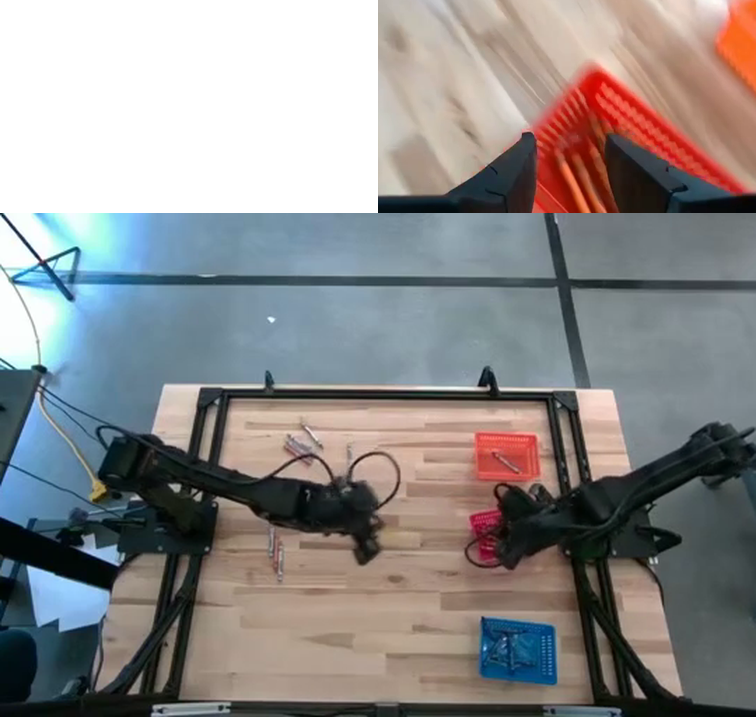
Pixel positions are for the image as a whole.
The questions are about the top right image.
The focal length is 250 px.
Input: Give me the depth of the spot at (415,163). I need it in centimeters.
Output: Approximately 23.1 centimeters.
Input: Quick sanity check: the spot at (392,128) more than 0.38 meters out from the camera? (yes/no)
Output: No.
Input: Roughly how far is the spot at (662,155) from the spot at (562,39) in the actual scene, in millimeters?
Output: Best guess: 141 millimeters.
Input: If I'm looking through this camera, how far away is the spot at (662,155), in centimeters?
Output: 21.7 centimeters from the camera.
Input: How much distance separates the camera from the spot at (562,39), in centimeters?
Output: 24.5 centimeters or so.
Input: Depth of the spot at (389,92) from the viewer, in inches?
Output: Maybe 9.6 inches.
